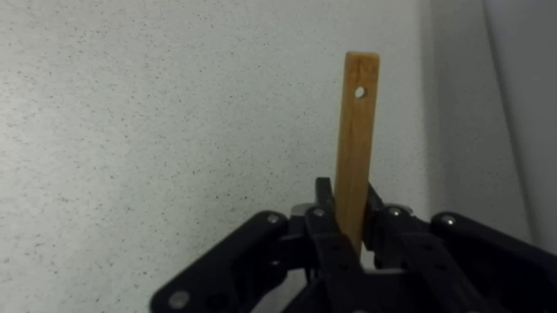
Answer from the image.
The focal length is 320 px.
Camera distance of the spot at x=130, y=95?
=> Looks like 26.4 centimetres.
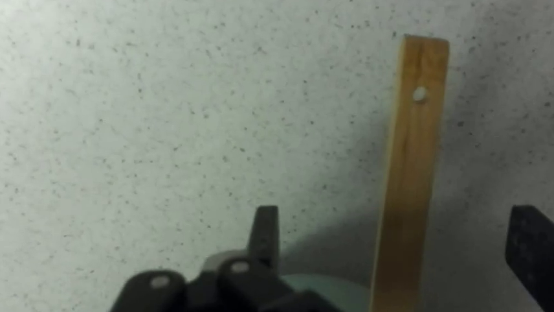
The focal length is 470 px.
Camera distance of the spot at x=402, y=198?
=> Looks like 12.9 centimetres.
